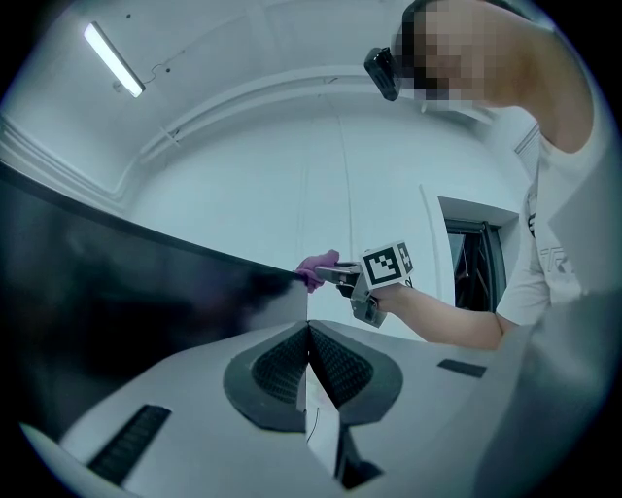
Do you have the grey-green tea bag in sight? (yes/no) no
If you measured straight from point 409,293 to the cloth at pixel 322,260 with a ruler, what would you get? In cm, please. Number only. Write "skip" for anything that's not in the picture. 19.6
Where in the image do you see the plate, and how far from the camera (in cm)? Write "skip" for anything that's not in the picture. skip
